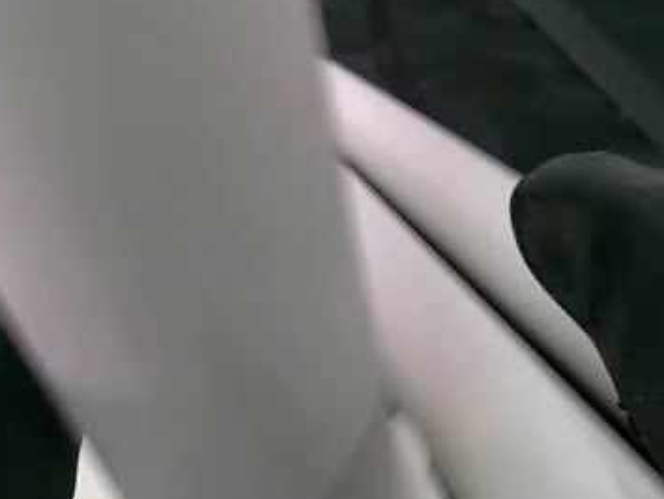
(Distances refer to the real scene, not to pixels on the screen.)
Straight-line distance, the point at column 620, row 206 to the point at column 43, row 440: 6.4 cm.
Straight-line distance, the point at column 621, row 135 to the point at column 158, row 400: 28.9 cm.
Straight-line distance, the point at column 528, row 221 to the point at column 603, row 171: 1.3 cm.
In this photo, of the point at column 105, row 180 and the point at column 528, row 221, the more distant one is the point at column 528, row 221.
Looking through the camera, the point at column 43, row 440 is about 7.5 cm away.
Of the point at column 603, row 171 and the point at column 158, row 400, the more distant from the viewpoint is the point at column 603, row 171.
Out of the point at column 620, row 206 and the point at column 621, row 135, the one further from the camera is the point at column 621, row 135.
